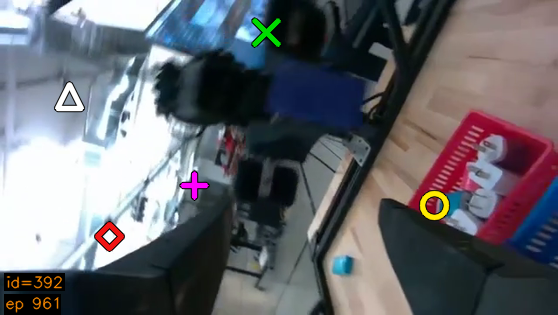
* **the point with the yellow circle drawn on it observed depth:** 0.4 m
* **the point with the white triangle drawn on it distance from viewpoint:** 2.8 m
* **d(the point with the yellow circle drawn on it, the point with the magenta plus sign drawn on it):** 4.5 m
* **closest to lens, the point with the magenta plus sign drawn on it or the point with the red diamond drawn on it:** the point with the red diamond drawn on it
